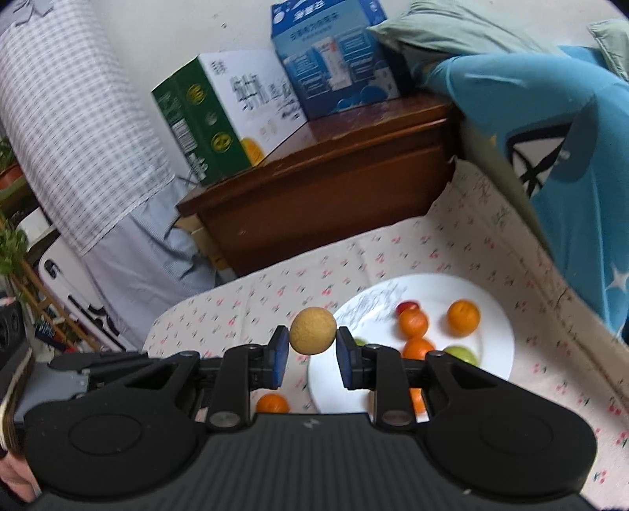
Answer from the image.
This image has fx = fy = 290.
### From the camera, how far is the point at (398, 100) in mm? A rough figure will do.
462 millimetres or so.

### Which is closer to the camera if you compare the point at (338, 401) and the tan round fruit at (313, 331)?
The tan round fruit at (313, 331) is in front.

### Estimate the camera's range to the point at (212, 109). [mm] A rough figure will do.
367 millimetres from the camera.

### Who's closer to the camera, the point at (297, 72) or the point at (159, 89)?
The point at (159, 89), I think.

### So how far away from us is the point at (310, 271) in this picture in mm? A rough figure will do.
Somewhere near 438 millimetres.

